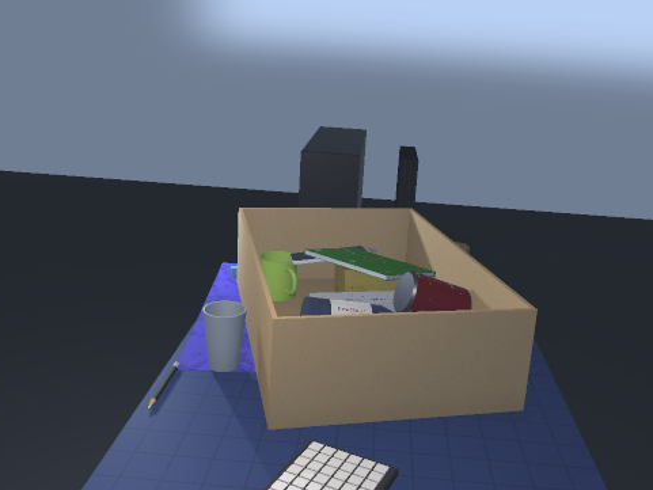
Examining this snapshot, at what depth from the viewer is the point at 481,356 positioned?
1034 mm

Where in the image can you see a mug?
(278, 274)

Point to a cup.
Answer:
(224, 334)

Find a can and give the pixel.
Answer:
(429, 295)

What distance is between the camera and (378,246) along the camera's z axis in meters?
1.59

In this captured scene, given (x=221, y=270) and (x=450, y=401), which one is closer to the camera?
(x=450, y=401)

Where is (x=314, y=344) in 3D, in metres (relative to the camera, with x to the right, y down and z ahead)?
(-0.017, 0.139, 0.972)

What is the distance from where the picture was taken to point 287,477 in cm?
87.2

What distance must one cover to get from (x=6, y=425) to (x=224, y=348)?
5.300 ft

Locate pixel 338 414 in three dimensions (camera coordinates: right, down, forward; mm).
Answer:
(18, 247, 1014)

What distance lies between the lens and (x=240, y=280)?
1.45 m

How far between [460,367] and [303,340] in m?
0.25

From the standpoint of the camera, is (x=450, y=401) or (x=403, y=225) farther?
(x=403, y=225)

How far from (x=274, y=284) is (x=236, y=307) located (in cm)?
26.7

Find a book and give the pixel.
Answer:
(367, 262)

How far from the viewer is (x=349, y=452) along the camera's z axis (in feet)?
3.06

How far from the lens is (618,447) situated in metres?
2.43

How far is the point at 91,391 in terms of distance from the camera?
8.615ft

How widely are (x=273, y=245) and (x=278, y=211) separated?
79 millimetres

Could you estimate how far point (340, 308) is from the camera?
3.910 feet
